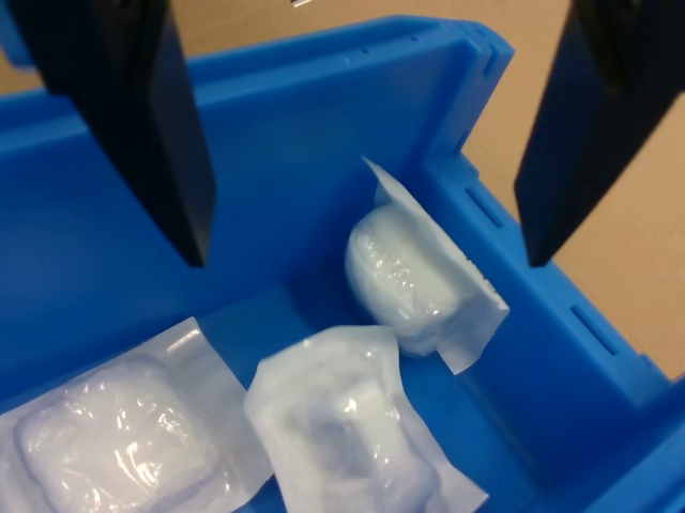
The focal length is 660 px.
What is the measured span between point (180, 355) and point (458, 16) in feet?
0.843

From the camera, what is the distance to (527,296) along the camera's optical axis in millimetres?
239

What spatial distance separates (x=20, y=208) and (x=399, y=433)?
0.438 feet

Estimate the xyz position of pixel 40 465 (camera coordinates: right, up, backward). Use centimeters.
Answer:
(-9.3, -6.4, -20.4)

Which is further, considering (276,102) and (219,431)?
(219,431)

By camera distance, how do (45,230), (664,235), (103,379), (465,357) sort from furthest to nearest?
1. (664,235)
2. (465,357)
3. (103,379)
4. (45,230)

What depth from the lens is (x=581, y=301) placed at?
0.237 meters

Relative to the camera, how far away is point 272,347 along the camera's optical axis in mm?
273

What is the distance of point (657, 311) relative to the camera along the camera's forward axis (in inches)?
11.84

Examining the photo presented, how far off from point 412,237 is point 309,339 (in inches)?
2.16

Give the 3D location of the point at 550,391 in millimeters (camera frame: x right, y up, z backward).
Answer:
(76, -51, -247)

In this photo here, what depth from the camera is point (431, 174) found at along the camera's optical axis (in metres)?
0.263

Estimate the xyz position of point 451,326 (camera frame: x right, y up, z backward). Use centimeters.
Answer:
(4.1, -2.8, -25.9)

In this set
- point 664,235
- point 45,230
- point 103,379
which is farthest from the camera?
point 664,235

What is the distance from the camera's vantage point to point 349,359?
23.6 centimetres

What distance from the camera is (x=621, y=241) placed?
0.318 meters

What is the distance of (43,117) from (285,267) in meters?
0.133

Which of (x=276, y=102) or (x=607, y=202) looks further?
(x=607, y=202)

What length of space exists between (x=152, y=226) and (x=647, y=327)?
8.59 inches

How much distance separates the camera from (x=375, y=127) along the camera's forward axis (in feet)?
0.748

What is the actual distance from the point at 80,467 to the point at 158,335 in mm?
64

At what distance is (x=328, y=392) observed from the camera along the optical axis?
0.742 ft
